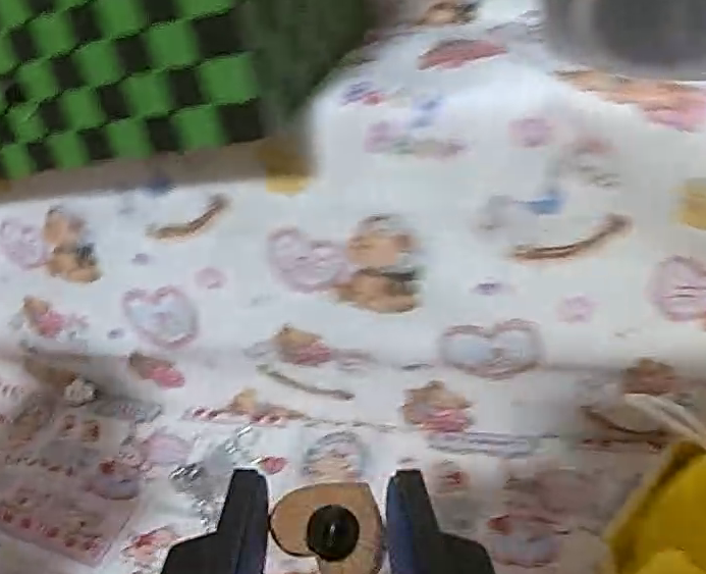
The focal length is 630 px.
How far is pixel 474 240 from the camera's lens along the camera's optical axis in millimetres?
197

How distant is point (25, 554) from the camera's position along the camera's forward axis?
22.2 centimetres

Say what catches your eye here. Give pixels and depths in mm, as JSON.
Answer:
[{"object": "dark stud", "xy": [329, 529], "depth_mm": 116}, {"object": "printed cloth", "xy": [393, 293], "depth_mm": 215}]

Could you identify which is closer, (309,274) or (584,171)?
(584,171)

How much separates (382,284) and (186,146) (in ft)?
0.264

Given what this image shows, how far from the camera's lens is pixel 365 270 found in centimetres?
21.2

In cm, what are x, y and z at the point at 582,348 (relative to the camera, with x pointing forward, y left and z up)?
(20.9, -8.1, -2.1)

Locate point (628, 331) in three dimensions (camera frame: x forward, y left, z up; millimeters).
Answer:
(201, -95, -14)

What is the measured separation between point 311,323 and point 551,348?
0.289ft

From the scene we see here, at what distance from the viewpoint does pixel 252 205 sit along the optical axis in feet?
0.685

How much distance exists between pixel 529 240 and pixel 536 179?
2.1cm

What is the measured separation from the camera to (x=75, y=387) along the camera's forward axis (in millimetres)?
305

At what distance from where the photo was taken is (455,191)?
18.9 cm

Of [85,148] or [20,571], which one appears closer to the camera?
[85,148]

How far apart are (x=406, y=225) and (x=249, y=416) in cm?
13.0

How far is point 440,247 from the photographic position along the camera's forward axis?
0.659 feet

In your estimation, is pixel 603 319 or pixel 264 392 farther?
pixel 264 392

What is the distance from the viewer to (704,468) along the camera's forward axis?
174mm
